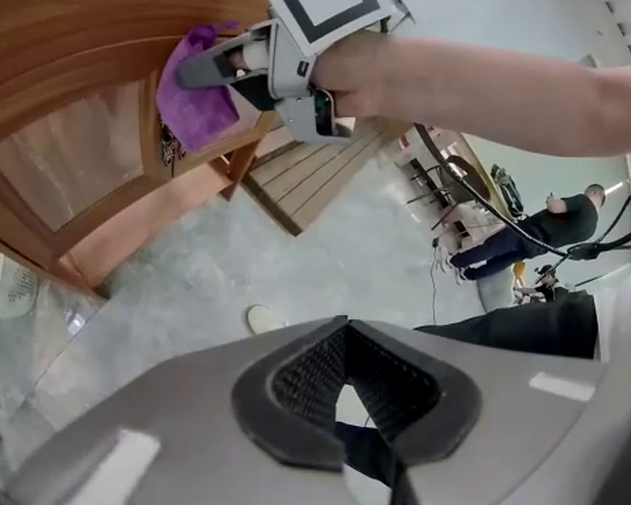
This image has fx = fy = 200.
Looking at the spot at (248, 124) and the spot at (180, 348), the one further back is the spot at (180, 348).
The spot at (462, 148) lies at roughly 56 inches from the camera.
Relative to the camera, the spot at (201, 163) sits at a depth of 16 inches.
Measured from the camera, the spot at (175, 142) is 11 inches away.
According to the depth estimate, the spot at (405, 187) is 76 inches from the camera.
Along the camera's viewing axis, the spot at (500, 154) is 65 inches out.
